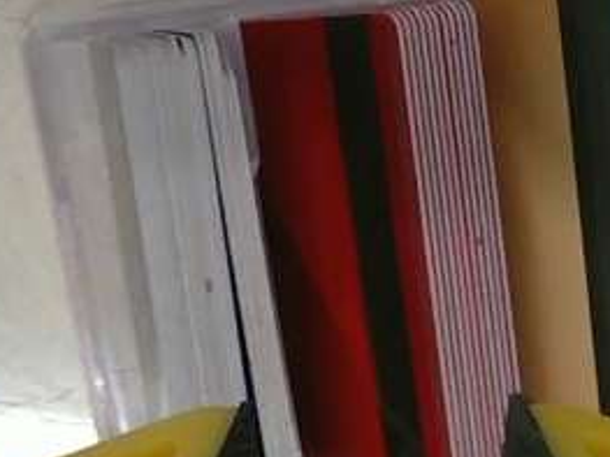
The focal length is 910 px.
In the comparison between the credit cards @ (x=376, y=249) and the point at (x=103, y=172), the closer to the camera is the credit cards @ (x=376, y=249).
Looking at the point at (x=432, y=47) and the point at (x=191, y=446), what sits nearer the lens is the point at (x=191, y=446).
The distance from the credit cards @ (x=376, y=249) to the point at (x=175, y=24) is 7.8 cm.
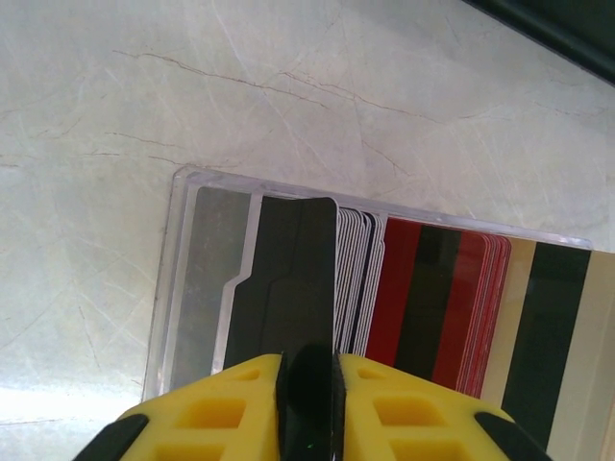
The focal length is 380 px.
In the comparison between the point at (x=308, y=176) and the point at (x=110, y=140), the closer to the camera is the point at (x=110, y=140).
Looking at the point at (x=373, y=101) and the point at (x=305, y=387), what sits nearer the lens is the point at (x=305, y=387).
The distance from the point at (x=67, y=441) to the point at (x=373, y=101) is 16.5 cm.
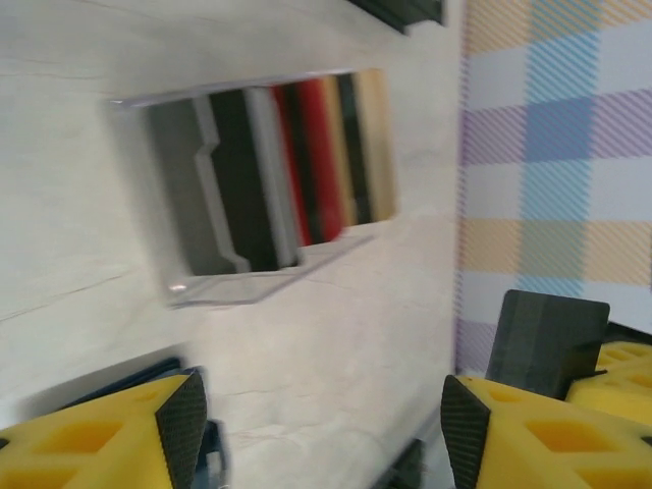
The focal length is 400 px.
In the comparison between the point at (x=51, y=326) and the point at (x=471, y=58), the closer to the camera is the point at (x=51, y=326).
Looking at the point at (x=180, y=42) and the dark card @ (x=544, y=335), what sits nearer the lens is the dark card @ (x=544, y=335).
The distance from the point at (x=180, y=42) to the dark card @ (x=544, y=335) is 21.8 cm.
